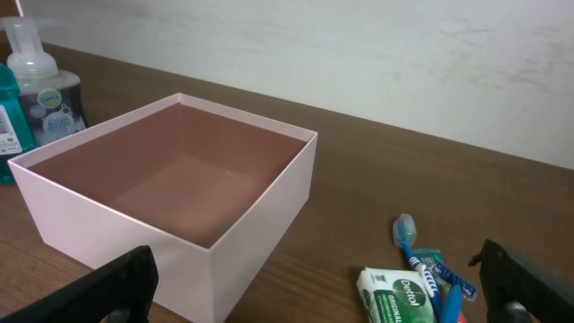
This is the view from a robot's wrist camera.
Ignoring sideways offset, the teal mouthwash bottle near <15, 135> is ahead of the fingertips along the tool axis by 0.242 metres.
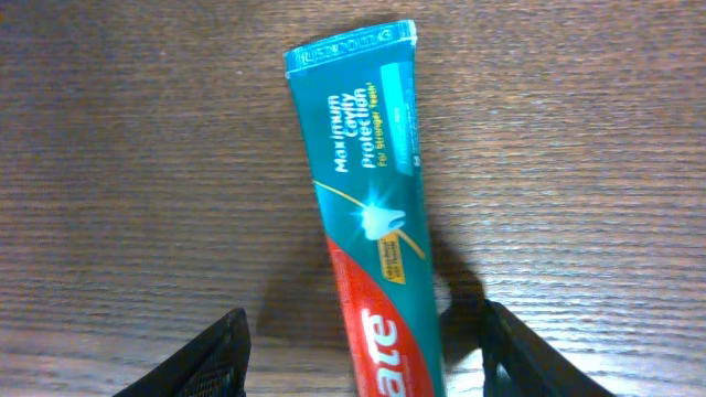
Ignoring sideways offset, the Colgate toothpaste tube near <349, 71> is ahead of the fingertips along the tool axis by 0.022 metres.
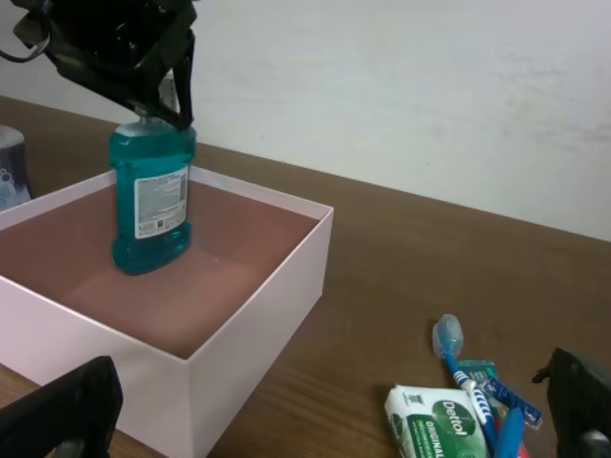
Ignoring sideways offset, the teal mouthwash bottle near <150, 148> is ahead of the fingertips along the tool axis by 0.258 metres.
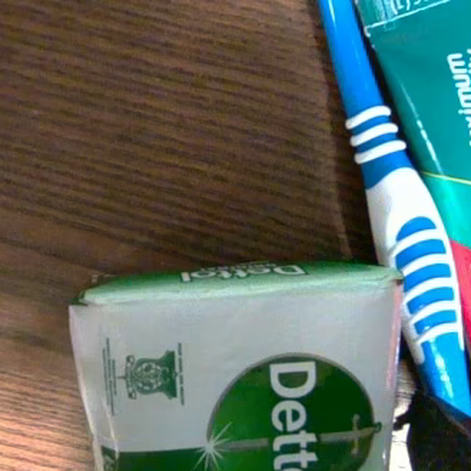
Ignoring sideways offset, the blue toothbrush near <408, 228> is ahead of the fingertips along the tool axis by 0.010 metres.
